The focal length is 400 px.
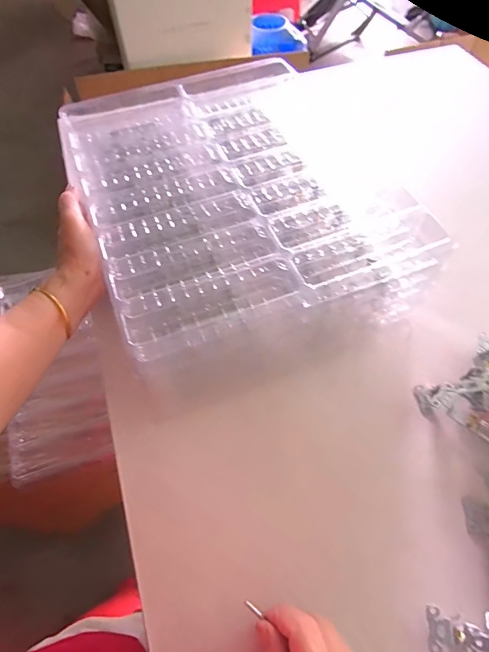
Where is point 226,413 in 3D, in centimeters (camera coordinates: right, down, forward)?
(-2.1, 10.2, 46.3)

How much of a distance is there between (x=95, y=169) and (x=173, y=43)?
1.505 meters

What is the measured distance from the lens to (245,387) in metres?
0.470

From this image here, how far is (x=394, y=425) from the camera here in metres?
0.445

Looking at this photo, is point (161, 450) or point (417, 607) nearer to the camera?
point (417, 607)

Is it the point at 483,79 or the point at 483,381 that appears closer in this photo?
the point at 483,381

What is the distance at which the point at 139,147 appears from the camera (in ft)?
1.819

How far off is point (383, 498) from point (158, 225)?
38.6 cm

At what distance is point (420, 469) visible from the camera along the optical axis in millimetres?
414

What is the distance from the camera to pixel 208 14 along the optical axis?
1608 millimetres

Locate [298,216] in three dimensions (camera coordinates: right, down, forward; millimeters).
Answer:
(63, -127, 458)

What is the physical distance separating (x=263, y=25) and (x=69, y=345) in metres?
2.008

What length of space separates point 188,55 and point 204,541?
191.4 centimetres

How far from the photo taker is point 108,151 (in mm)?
546

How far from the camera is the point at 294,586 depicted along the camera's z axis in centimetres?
39.3

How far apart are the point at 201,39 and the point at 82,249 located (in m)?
1.665

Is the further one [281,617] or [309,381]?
[309,381]

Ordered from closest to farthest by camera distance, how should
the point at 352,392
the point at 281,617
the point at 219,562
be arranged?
1. the point at 281,617
2. the point at 219,562
3. the point at 352,392

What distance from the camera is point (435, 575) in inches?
14.09

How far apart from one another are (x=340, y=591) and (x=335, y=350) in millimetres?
250

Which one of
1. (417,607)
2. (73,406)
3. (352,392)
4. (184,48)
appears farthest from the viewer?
(184,48)

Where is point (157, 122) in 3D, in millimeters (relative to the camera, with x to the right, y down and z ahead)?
(-129, -301, 589)

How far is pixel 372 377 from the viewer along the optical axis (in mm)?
475
